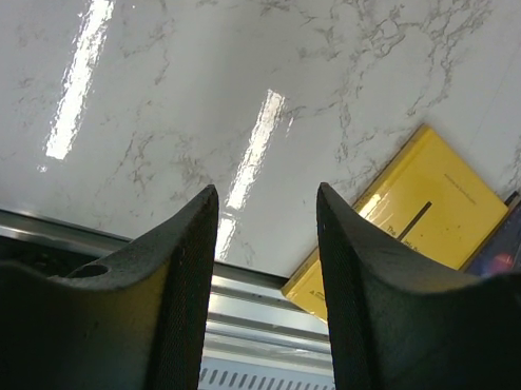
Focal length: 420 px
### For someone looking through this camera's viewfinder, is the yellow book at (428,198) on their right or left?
right

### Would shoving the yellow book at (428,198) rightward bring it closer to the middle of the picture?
no

